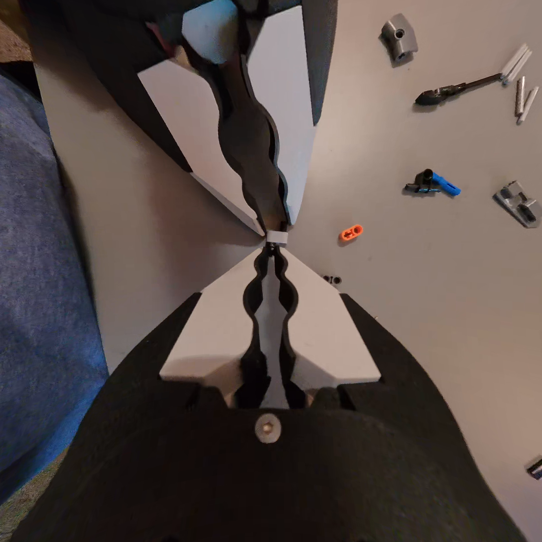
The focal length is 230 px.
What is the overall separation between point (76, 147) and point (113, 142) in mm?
28

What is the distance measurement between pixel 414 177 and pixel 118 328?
0.814ft

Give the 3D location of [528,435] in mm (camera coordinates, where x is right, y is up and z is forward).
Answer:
(196, -125, 173)

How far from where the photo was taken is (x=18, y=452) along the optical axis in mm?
133

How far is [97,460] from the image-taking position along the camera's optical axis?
0.05m

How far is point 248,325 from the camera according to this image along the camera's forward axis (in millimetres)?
80

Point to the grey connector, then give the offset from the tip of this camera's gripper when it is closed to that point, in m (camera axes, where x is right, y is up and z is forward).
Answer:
(277, 235), offset (0.004, 0.010, 0.010)

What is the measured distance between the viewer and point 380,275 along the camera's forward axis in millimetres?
169

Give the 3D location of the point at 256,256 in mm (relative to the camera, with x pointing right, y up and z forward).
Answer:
(-7, 7, 120)

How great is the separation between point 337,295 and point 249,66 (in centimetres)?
9.9

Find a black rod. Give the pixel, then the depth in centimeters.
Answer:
[457,89], 15.4 centimeters

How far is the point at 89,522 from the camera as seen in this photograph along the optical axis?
3.8 cm

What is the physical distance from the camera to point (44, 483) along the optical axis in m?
0.96

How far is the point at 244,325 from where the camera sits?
79 mm

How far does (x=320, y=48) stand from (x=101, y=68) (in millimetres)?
85

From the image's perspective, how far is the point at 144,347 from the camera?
0.234ft

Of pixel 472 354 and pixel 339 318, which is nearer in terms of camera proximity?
pixel 339 318

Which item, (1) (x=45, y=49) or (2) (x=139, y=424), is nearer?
(2) (x=139, y=424)

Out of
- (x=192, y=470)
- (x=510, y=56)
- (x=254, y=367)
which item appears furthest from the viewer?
(x=510, y=56)
